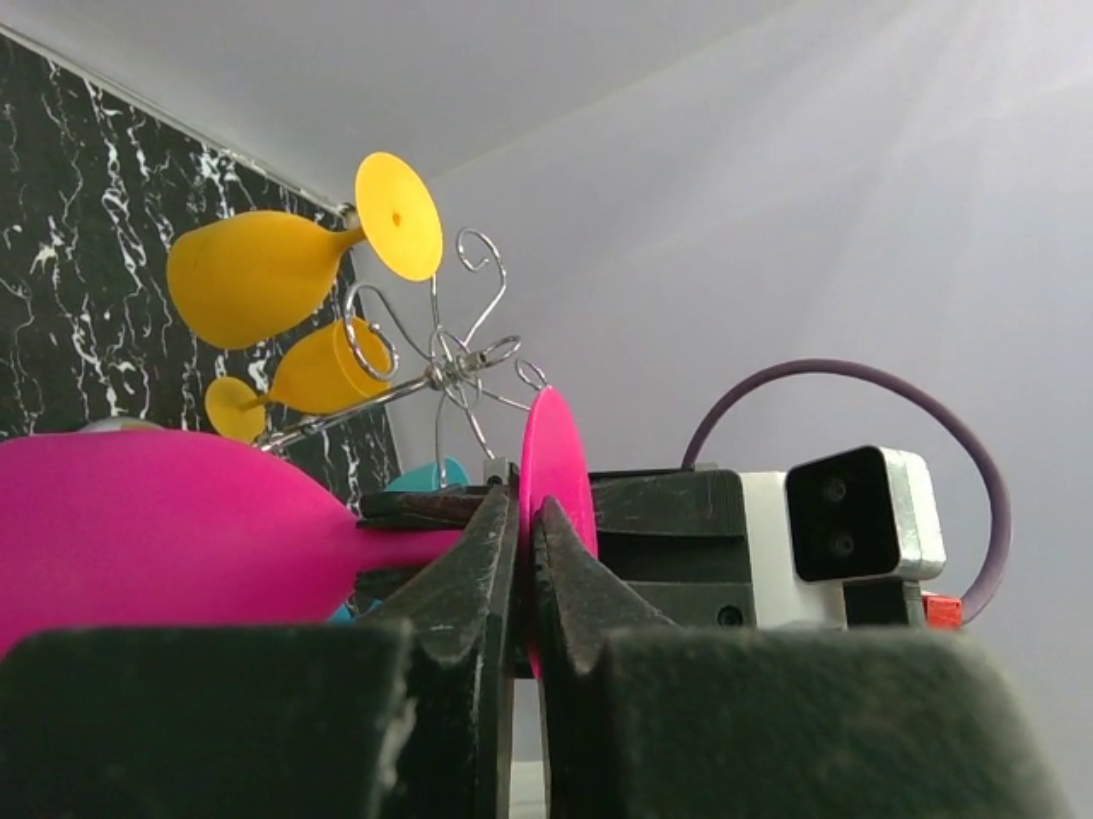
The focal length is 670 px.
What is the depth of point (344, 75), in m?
0.781
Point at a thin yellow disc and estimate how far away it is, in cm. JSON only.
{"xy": [400, 220], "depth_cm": 39.1}
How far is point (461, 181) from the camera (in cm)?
100.4
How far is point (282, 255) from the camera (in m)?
0.407
